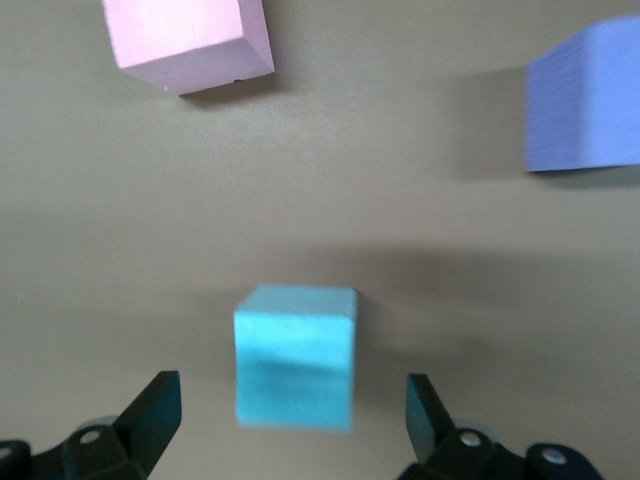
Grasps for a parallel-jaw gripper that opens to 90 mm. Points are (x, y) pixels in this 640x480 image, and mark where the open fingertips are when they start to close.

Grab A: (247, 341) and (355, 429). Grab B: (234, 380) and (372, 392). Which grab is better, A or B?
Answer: B

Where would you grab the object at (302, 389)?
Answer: [[229, 331], [375, 368]]

